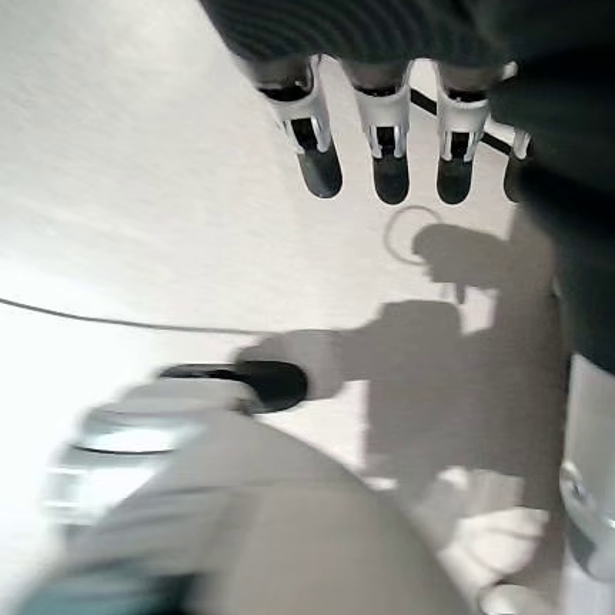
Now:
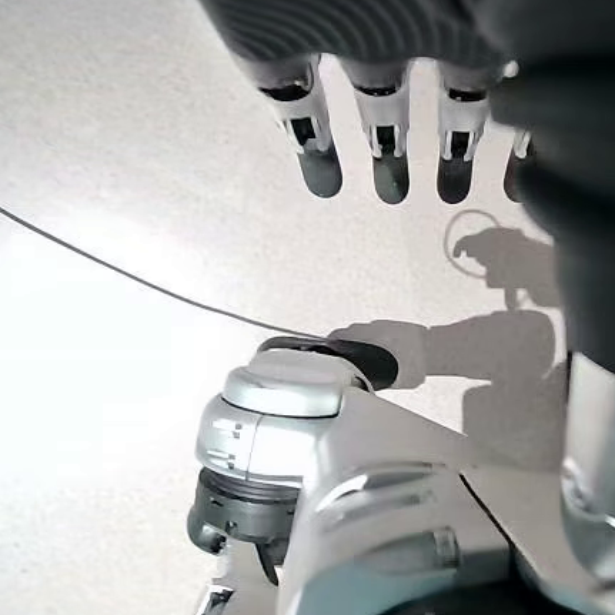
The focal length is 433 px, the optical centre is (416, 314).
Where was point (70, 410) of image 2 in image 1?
out of view
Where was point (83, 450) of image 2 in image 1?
out of view
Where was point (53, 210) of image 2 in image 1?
out of view
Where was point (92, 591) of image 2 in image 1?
out of view
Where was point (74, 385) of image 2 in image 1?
out of view
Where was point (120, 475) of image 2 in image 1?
out of view
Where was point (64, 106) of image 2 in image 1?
out of view
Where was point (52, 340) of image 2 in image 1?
out of view
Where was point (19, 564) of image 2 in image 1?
out of view
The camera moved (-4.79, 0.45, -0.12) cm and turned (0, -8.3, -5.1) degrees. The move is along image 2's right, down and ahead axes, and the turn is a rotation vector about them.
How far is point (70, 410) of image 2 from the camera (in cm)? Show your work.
In image 1: out of view, so can't triangulate
Estimated depth ≈ 51.7 cm
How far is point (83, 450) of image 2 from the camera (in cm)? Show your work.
In image 1: out of view, so can't triangulate
Estimated depth ≈ 51.4 cm
